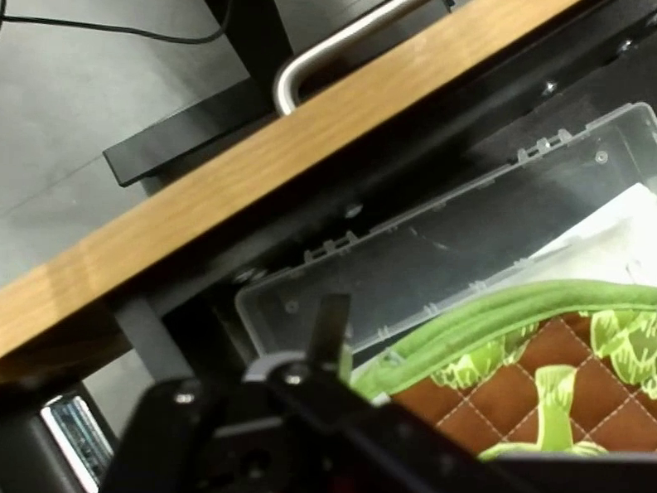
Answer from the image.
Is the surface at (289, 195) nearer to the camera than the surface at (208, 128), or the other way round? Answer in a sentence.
In the comparison between the surface at (208, 128) and the surface at (289, 195), the closer to the camera is the surface at (289, 195).
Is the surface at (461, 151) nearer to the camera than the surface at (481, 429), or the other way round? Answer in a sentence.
In the comparison between the surface at (481, 429) and the surface at (461, 151), the closer to the camera is the surface at (481, 429).
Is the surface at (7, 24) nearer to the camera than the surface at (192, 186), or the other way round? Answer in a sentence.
In the comparison between the surface at (192, 186) and the surface at (7, 24), the closer to the camera is the surface at (192, 186).
